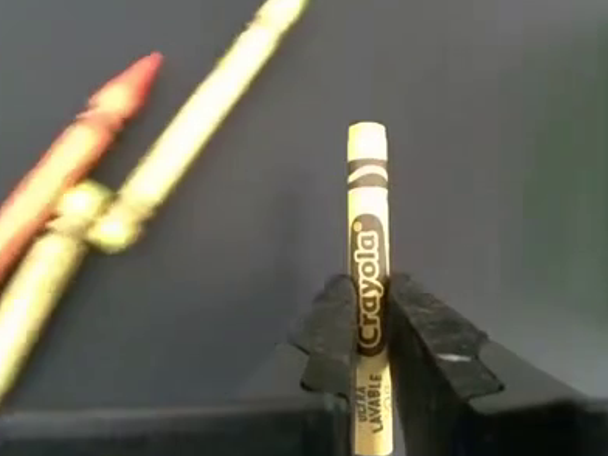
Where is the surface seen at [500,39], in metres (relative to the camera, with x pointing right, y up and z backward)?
(0.066, 0.064, -0.167)

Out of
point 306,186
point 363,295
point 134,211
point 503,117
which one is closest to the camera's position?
point 363,295

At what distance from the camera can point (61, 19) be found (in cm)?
13.0

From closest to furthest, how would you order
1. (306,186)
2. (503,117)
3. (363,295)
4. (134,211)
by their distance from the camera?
(363,295)
(134,211)
(306,186)
(503,117)

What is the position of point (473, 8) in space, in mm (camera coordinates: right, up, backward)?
(57, 73, -165)

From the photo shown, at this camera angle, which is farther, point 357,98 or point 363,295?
point 357,98

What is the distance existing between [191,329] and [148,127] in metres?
0.05

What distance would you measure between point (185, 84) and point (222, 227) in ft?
0.13

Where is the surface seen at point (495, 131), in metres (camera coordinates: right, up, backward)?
(0.063, 0.032, -0.164)

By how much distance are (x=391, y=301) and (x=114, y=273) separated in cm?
7.2

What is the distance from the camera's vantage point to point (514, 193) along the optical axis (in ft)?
0.54

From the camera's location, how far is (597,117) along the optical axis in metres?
0.18

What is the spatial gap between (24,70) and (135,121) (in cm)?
2.9

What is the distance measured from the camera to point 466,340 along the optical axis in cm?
7.7

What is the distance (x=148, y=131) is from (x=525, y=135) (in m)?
0.12

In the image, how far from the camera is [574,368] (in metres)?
0.17

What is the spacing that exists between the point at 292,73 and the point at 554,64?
96mm

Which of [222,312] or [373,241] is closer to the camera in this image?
[373,241]

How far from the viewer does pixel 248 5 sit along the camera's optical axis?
0.14 metres

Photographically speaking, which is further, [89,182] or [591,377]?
[591,377]

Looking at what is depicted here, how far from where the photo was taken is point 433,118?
158 millimetres

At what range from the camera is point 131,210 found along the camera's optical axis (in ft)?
0.41

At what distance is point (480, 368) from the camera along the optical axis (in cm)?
6.8
